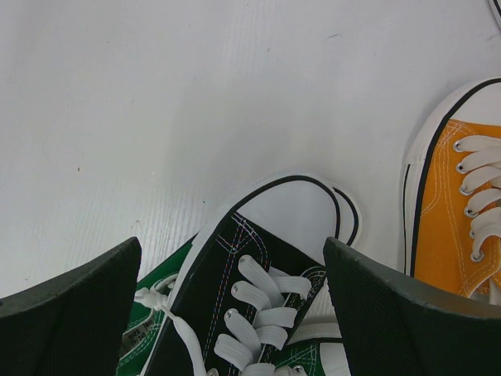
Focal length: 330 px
If you stuck a marker halfway between the green shoes at (149, 331) and the orange shoe at (455, 199), which side of the marker would the orange shoe at (455, 199) be on, right or left?
right

Would a block dropped immediately to the image-right of the green shoes at (149, 331) crowd the space between the green shoes at (149, 331) and the orange shoe at (455, 199)?
yes

If a waterline drawn on the image rose steadily from its bottom edge, which of the orange shoe at (455, 199) or the green shoes at (149, 331) would it reach first?
the green shoes

Using top-left origin pixel coordinates, which of the green shoes at (149, 331) or the orange shoe at (455, 199) has the minimum vertical coordinate?
the orange shoe

